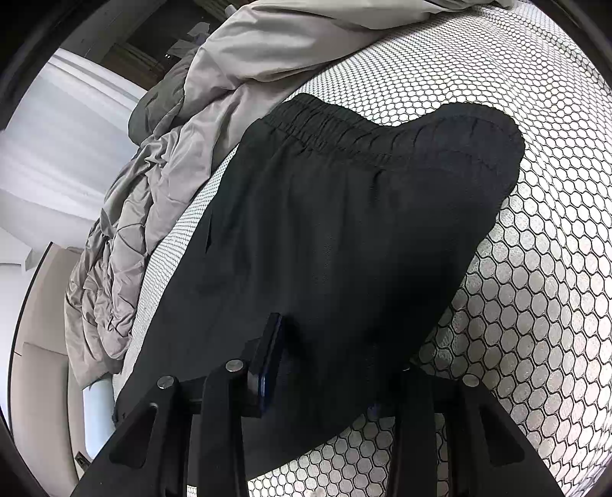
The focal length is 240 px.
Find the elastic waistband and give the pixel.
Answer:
(344, 129)

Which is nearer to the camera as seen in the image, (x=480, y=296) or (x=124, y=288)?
(x=480, y=296)

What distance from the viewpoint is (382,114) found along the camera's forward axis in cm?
16.4

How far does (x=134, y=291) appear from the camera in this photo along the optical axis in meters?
0.514

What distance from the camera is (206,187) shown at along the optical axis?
0.397 meters

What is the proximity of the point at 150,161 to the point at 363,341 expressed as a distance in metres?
0.611

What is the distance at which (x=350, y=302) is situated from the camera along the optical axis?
0.114 meters

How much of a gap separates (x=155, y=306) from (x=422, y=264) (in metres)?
0.471

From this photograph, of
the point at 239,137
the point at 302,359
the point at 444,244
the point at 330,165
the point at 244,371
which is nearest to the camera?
the point at 244,371

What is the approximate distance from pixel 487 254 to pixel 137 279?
2.338 feet

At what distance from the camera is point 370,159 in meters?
0.139

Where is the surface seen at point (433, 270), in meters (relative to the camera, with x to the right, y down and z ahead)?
(0.054, 0.003, 0.099)

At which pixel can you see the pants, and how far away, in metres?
(344, 249), 0.126 metres

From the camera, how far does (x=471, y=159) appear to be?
0.095 m

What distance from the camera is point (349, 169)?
14.4cm

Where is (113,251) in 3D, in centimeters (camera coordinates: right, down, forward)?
(-60.1, -3.7, 51.3)

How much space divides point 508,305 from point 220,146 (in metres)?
0.466

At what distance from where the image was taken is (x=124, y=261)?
49.6 centimetres

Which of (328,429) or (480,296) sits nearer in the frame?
(480,296)
